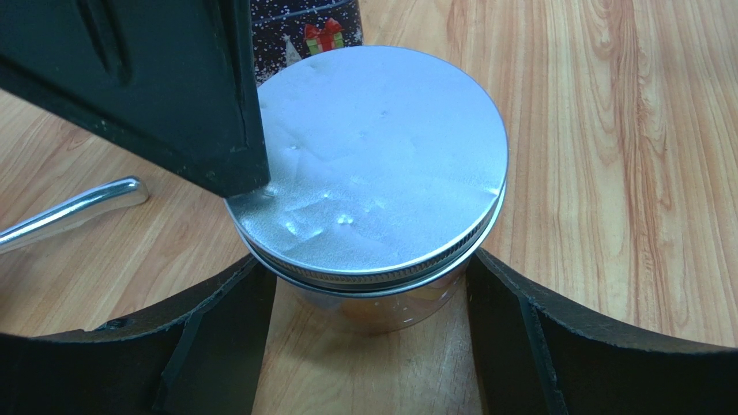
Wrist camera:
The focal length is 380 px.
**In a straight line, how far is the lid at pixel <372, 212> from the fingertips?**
5.9 cm

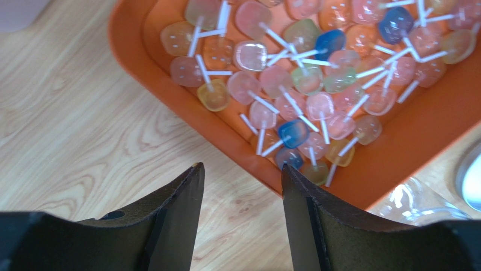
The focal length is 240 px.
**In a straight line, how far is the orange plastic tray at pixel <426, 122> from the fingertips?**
13.1 cm

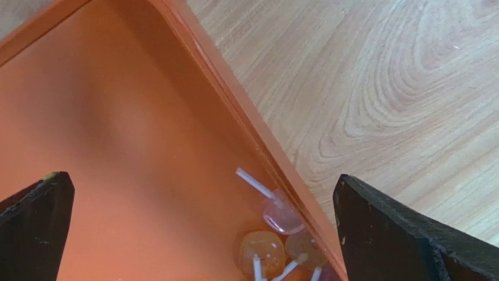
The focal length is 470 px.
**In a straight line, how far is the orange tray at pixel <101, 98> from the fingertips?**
7.3 cm

